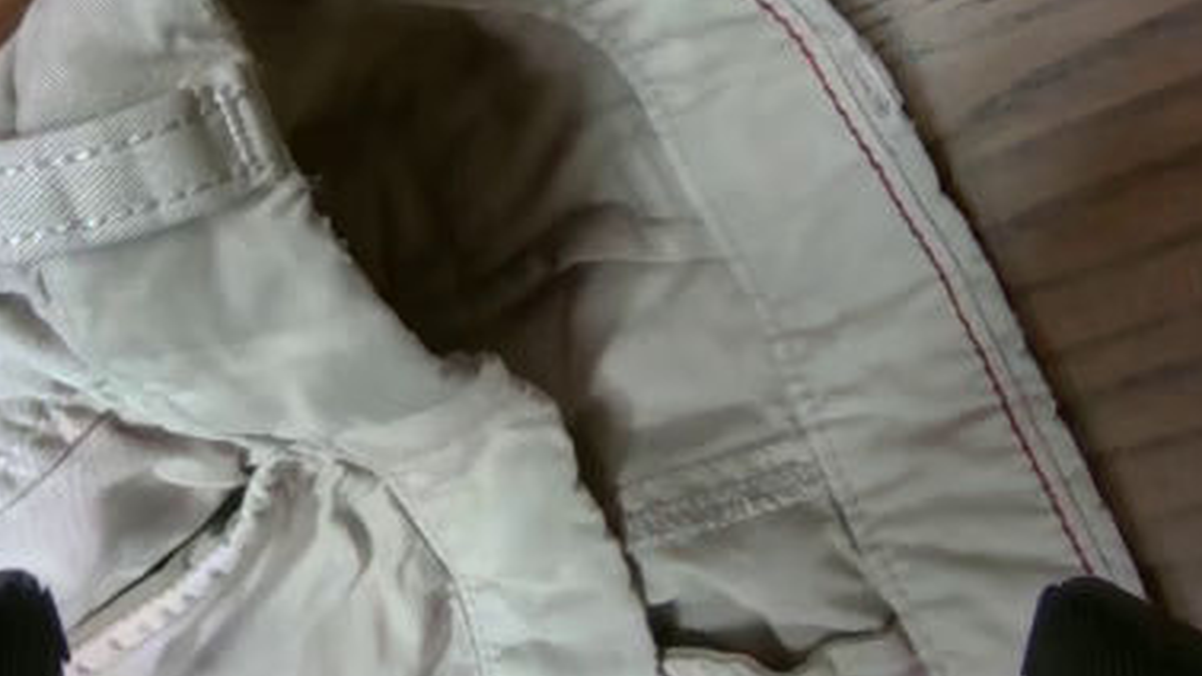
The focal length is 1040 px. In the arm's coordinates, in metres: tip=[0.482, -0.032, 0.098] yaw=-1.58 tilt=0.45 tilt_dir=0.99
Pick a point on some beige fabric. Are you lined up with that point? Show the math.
Beige fabric: pixel (639, 412)
Spot straight below the gripper: (734, 372)
Offset right in the image ≈ -0.016 m
Offset up in the image ≈ -0.008 m
Image right, in the arm's axes = (cos(yaw), sin(yaw)) = (cos(-1.58), sin(-1.58)) = (-0.009, -1.000)
Image up, in the arm's axes = (-sin(yaw), cos(yaw)) = (1.000, -0.009)
Move = offset right × image right + offset up × image up = -0.016 × (-0.009, -1.000) + (-0.008) × (1.000, -0.009) = (-0.008, 0.016) m
New position = tip + move = (0.482, -0.032) + (-0.008, 0.016) = (0.474, -0.016) m
Distance to move = √((-0.008)² + 0.016²) = 0.018 m
Lined up (within 0.02 m)? 0.018 < 0.02, so yes
